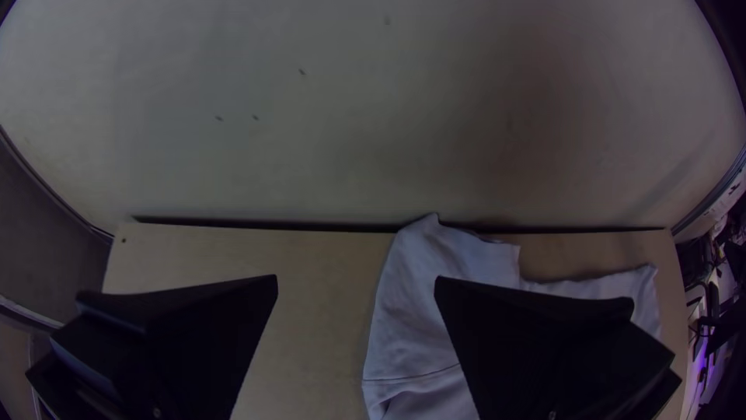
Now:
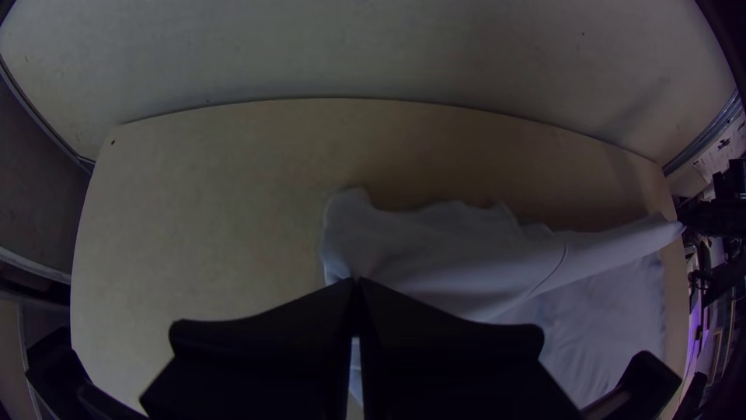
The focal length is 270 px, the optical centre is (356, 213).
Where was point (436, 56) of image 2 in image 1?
[442, 190]
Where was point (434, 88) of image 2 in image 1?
[439, 214]
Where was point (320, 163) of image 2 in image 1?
[320, 307]
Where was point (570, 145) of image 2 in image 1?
[576, 244]
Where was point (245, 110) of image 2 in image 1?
[248, 236]
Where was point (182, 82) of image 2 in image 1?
[185, 197]
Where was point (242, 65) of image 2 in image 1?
[242, 193]
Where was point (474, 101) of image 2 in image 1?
[480, 220]
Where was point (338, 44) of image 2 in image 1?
[339, 183]
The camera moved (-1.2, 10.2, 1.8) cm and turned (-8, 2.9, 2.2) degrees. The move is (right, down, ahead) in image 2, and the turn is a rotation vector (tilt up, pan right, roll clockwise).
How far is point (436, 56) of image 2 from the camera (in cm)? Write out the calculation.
In image 1: (442, 190)
Lens distortion: too large to triangulate
Estimated depth ≈ 23.8 cm
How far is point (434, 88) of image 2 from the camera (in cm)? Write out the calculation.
In image 1: (439, 214)
Lens distortion: too large to triangulate
Estimated depth ≈ 28.1 cm
